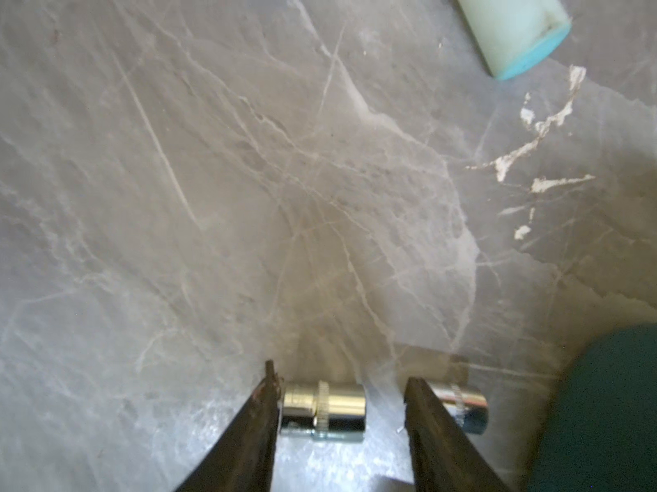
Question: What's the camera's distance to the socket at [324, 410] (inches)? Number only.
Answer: 3.8

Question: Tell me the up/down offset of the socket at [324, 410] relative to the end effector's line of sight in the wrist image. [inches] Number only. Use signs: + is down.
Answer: 0.3

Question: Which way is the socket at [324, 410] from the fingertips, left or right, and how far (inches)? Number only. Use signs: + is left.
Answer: 0.2

